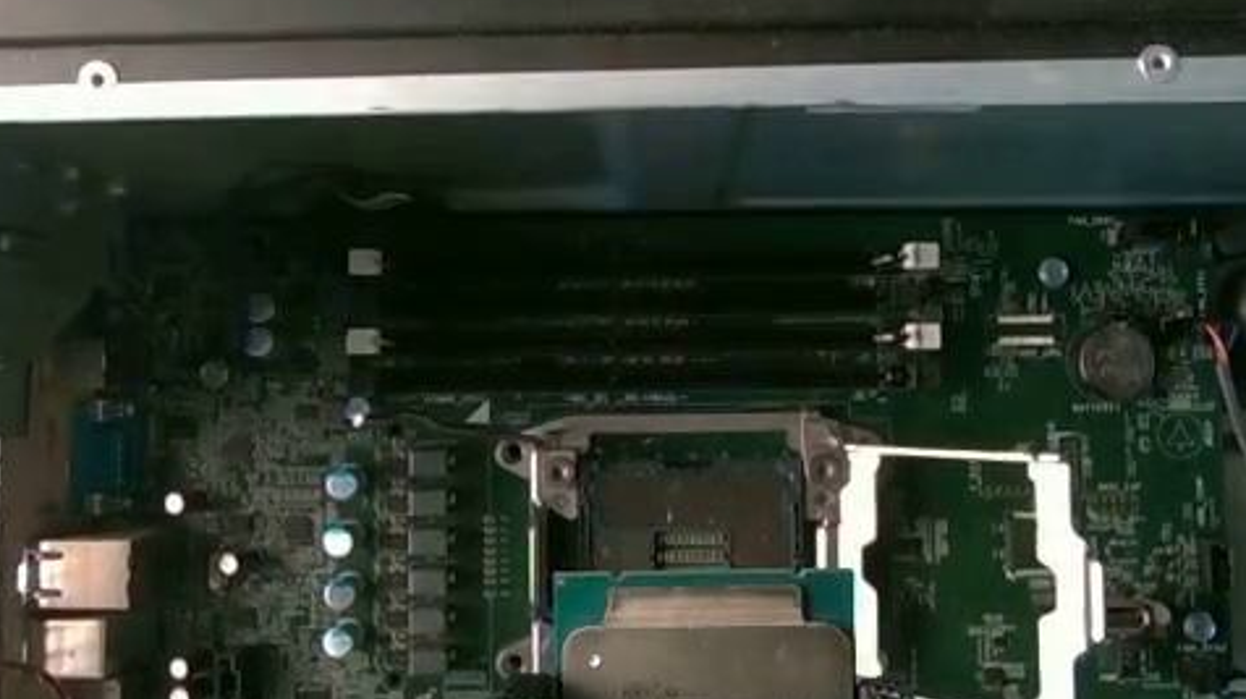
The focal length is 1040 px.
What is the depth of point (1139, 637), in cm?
27.1
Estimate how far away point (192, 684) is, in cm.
26.6
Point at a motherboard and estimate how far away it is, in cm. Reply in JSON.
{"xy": [375, 422], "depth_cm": 27.8}
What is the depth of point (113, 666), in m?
0.254
